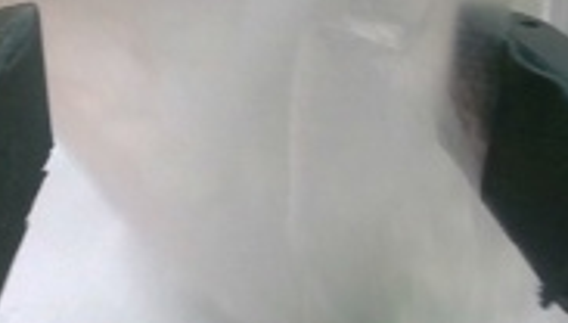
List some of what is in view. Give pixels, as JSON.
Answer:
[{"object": "bag", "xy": [287, 63]}]

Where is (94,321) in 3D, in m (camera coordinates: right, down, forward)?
(-0.083, 0.069, 0.293)

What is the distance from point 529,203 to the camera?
0.319 ft

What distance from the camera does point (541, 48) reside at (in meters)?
0.10

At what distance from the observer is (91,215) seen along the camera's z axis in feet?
1.11

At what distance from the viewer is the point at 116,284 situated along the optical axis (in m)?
0.31

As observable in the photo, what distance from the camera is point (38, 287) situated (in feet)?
0.99

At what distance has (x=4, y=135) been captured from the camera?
86mm

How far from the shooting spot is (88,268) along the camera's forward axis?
313 millimetres

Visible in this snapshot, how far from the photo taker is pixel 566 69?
9.1cm
